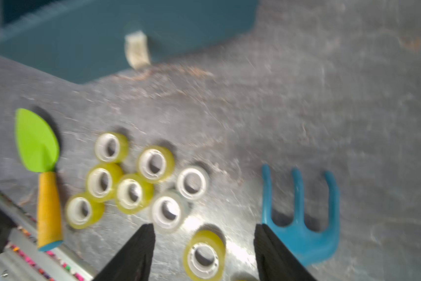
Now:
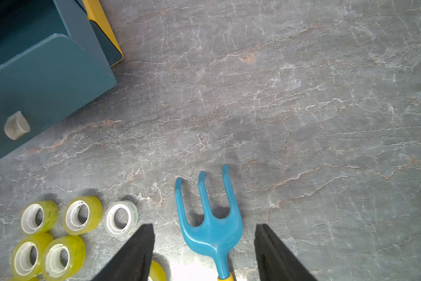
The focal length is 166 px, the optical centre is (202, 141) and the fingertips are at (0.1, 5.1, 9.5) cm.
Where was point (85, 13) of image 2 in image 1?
out of view
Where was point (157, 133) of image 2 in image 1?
[253, 104]
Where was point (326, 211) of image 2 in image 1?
out of view
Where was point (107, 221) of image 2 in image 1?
[179, 180]
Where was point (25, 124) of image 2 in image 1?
[146, 53]
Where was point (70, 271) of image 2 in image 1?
[137, 209]
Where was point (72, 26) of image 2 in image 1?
out of view
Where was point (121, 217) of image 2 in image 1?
[192, 181]
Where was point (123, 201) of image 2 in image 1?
[199, 168]
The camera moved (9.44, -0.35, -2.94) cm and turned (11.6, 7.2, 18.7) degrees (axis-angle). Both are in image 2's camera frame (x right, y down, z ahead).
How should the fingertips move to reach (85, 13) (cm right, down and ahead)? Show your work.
Match in image 1: out of view, so can't triangulate
Estimated depth ~ 19.9 cm
Right of the camera ~ -14.1 cm
Down from the camera ~ -14.3 cm
From the fingertips = (right, down, depth) - fingertips = (-14.1, -14.3, 19.9) - (0.1, 5.1, 9.5) = (-14.2, -19.4, 10.4) cm
Between the fingers? no
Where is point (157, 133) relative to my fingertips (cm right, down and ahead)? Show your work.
Match in image 1: (253, 104)
Lens distortion: small
With the camera's turn undone = (253, 104) rotated by (-11.6, -7.2, -18.7) degrees = (222, 128)
Disparity in x = 222 - 157 = 65 px
Pixels from centre = 222 - 202 = 20 px
Depth = (focal length * move right - pixels from centre * move ahead) / disparity = (166 * 9.44 - 20 * (-2.94)) / 65 = (1567.04 - (-58.8)) / 65 = 1625.84 / 65 = 25.0 cm
Right of the camera ~ -6.7 cm
Down from the camera ~ -1.1 cm
From the fingertips = (right, down, depth) - fingertips = (-6.7, -1.1, 25.0) - (0.1, 5.1, 9.5) = (-6.8, -6.2, 15.5) cm
Between the fingers? no
